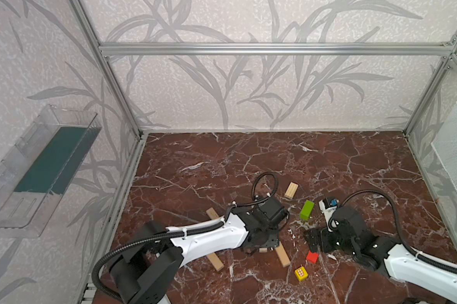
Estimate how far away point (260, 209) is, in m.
0.703
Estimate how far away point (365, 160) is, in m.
1.152
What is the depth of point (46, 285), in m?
0.759
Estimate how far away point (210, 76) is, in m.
1.077
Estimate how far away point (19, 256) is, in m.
0.676
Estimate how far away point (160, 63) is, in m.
1.032
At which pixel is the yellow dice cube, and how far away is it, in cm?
(301, 273), 83.9 cm
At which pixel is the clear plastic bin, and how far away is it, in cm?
(15, 198), 64.8 cm
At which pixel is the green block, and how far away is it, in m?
(306, 209), 0.979 m
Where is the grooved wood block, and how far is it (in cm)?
(293, 187), 104.1 cm
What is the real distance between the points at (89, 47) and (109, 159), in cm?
39.7
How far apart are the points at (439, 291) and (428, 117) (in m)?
0.838
